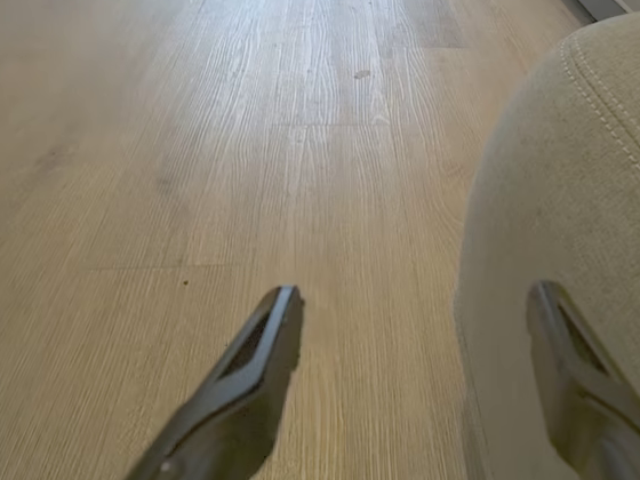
Between the floor at column 136, row 84 and the surface at column 402, row 228, the one that comes first in depth is the surface at column 402, row 228.
From the camera, the surface at column 61, row 255 is more distant than the surface at column 41, row 438 by 17 centimetres.
The surface at column 231, row 57 has a depth from the camera of 105 centimetres.
From where the picture was taken, the surface at column 418, row 344 is about 55 centimetres away.
Between the surface at column 32, row 322 and the surface at column 135, row 184, the one that lies farther from the camera is the surface at column 135, row 184.
